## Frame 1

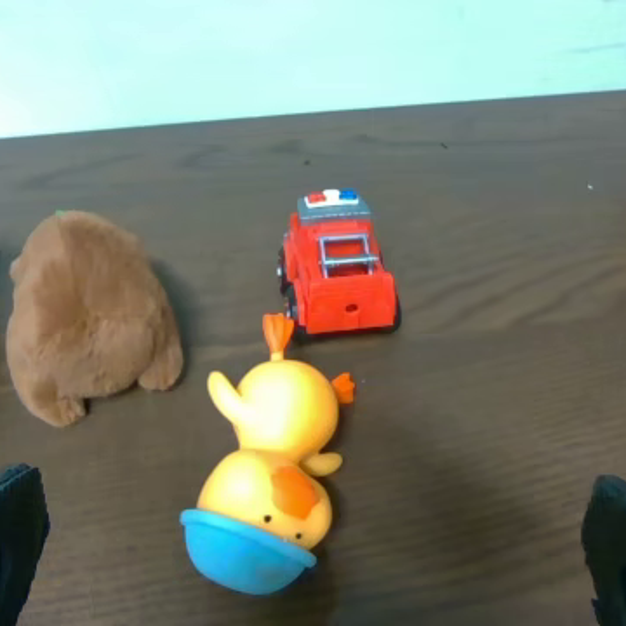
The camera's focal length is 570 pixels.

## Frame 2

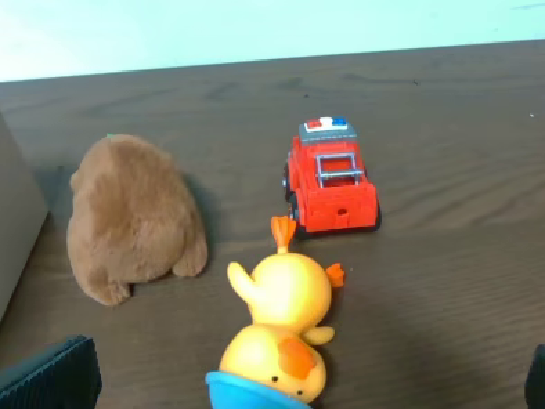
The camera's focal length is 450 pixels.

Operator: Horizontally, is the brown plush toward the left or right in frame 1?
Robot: Left.
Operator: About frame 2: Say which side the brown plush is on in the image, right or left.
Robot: Left.
